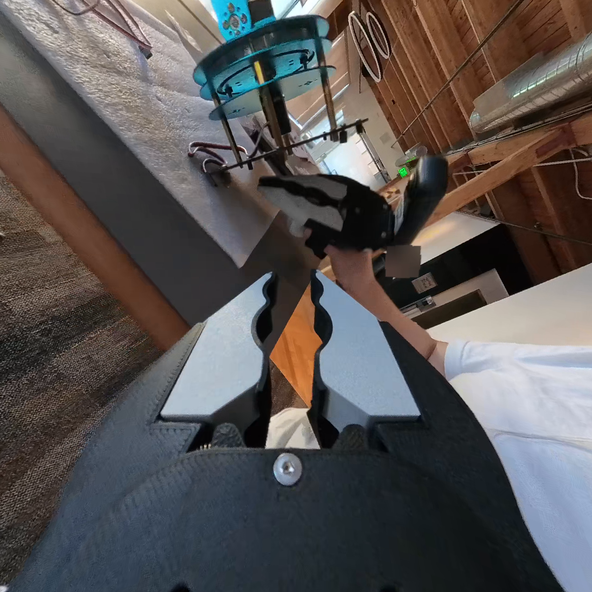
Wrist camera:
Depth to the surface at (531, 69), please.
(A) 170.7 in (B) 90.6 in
(B) 90.6 in
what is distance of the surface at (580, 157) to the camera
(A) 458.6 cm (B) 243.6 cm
(B) 243.6 cm
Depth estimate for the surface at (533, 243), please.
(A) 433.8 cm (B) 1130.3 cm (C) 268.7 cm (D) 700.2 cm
(A) 433.8 cm
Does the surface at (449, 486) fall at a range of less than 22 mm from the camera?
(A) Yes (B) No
(B) No
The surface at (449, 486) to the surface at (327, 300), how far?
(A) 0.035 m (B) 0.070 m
(B) 0.070 m
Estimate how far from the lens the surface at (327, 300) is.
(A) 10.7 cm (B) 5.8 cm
(A) 10.7 cm
